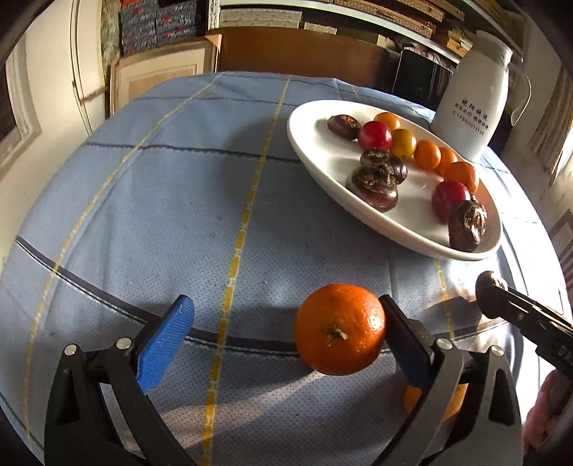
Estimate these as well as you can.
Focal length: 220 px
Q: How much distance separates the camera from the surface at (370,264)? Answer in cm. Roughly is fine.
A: Depth: 15 cm.
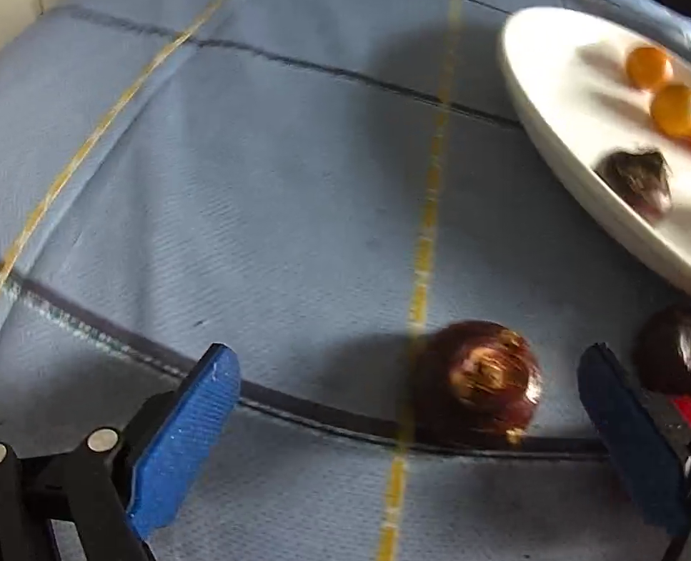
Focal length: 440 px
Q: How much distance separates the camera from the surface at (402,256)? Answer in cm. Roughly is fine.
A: Depth: 16 cm.
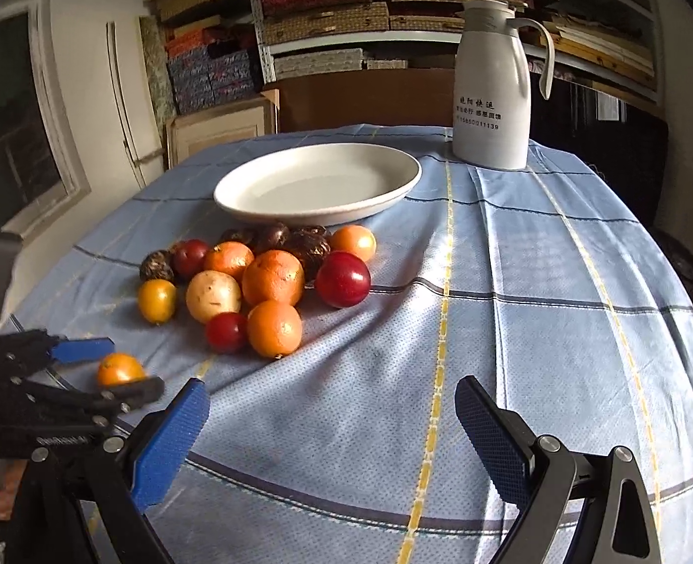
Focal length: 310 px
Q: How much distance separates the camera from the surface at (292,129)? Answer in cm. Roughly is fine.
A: Depth: 126 cm.
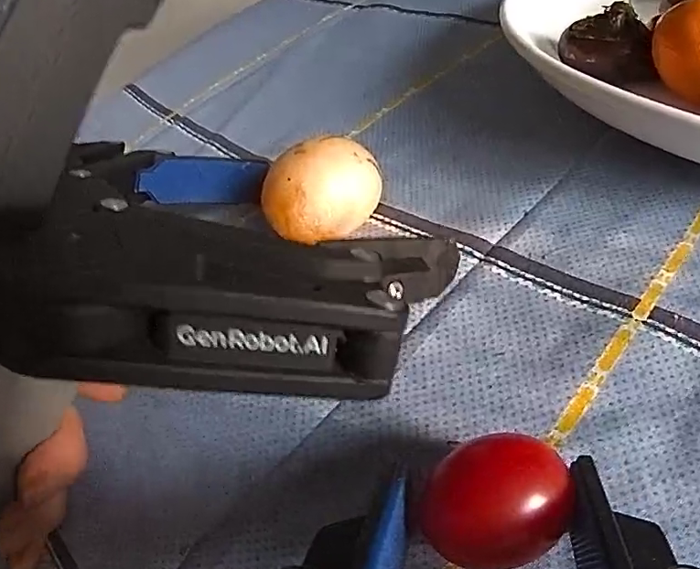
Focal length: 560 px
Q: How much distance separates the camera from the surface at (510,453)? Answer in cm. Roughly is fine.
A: Depth: 10 cm.
